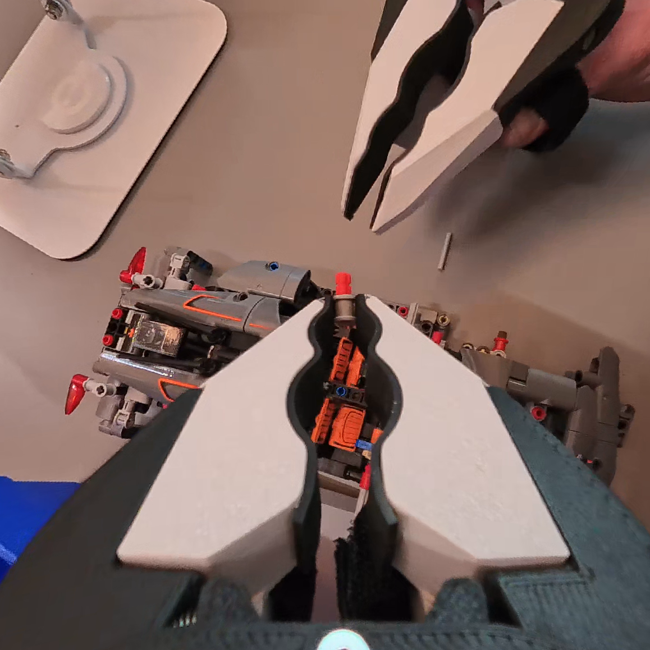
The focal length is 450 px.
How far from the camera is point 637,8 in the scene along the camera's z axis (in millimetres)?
183

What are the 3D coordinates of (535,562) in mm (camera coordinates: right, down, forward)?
(29, 33, 60)

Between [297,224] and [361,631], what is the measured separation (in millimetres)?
276

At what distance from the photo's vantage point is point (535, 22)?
16.5 centimetres

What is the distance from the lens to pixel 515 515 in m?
0.066

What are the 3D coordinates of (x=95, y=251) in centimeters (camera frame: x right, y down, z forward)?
(-16.5, -5.1, 34.0)

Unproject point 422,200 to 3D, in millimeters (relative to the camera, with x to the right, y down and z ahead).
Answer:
(43, -52, 194)

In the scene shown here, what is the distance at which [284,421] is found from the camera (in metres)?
0.086

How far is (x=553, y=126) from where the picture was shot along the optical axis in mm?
188

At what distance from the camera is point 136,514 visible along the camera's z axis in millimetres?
69

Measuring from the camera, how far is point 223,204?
323 mm

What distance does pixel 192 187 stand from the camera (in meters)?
0.333

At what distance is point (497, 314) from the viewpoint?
0.851 feet
